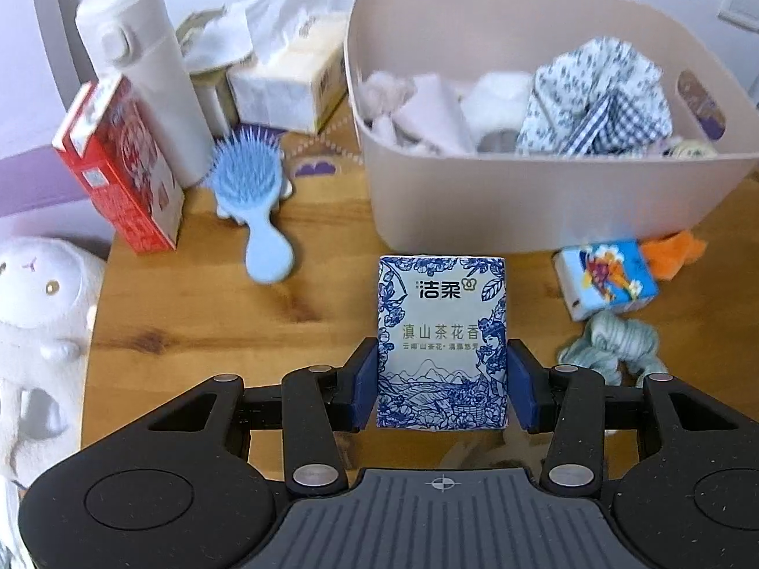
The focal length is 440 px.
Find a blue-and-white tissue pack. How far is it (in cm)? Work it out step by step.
Location: (442, 342)
Edge pixels: (441, 256), (441, 431)
Span in pixels = 431 - 256 = 175 px
Real span ≈ 5.9 cm
Distance = focal length * real span / span in pixels = 440 * 5.9 / 175 = 14.8 cm
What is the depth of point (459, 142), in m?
0.270
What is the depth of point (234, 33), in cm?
32.2
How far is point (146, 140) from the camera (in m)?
0.245
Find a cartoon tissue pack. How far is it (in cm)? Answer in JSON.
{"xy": [610, 275], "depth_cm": 28.6}
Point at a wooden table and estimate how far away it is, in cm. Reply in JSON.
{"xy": [329, 307], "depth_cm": 28.1}
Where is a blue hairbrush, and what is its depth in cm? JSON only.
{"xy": [254, 191], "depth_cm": 29.7}
